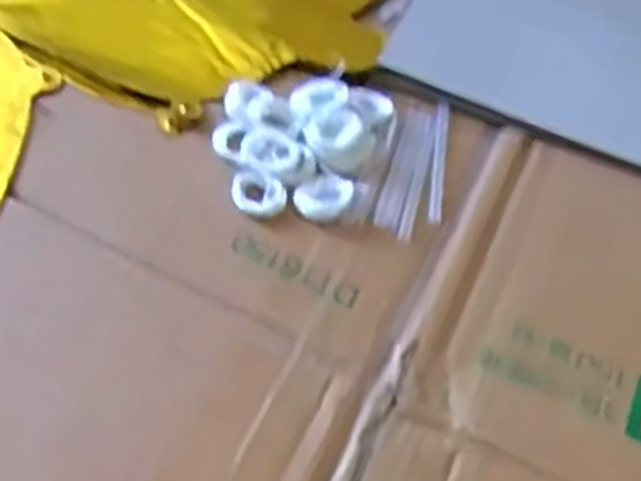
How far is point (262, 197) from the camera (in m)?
0.443
